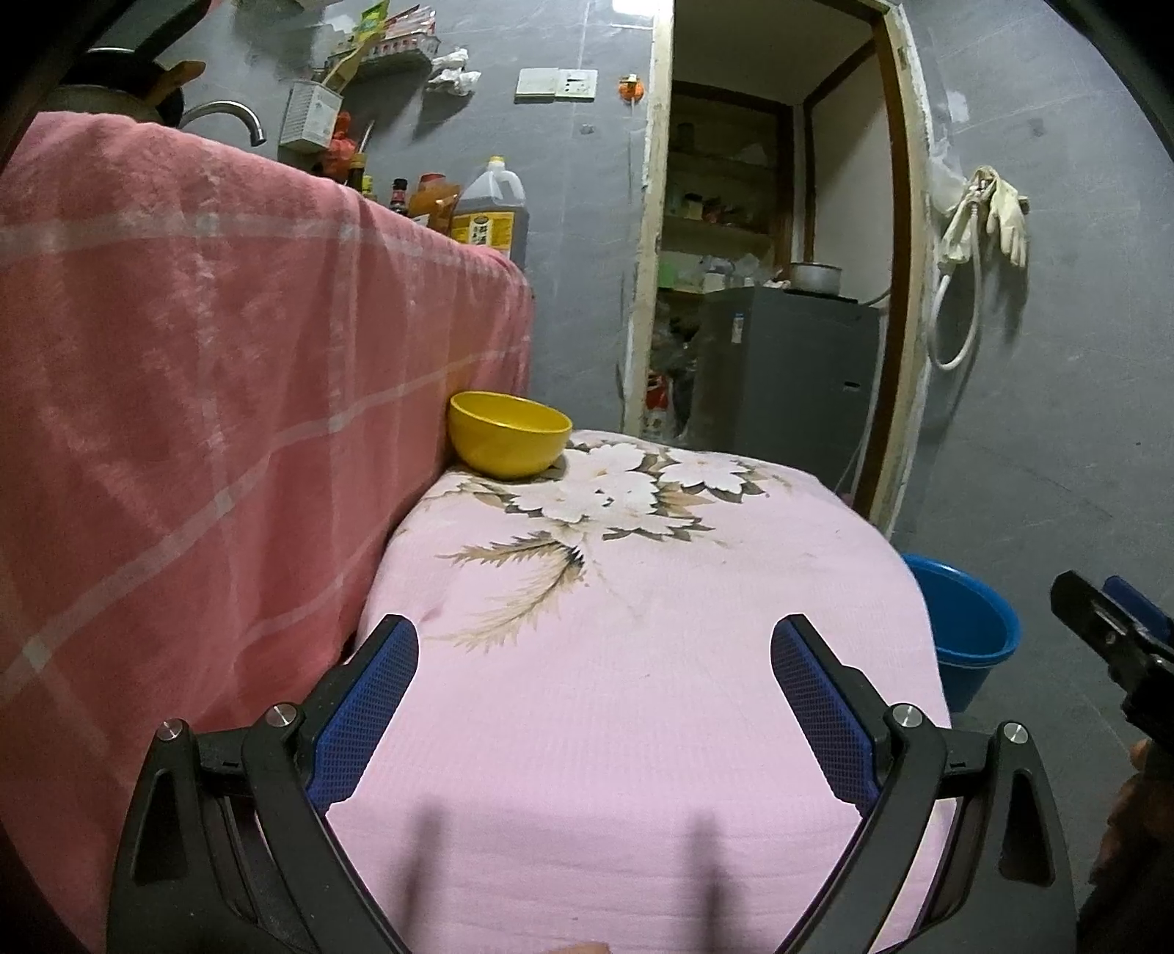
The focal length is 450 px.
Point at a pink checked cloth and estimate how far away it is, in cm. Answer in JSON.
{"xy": [238, 352], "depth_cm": 13.1}
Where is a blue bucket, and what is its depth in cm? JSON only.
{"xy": [952, 604], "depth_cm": 49.3}
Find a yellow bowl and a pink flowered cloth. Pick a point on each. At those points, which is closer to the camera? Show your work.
Yellow bowl: at (503, 435), depth ~ 43.1 cm
Pink flowered cloth: at (593, 753), depth ~ 18.0 cm
Compare the depths: 18.0 < 43.1
Closer to the camera: pink flowered cloth
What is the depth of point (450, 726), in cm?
18.4
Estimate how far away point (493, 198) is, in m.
0.655
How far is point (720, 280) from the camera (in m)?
1.971
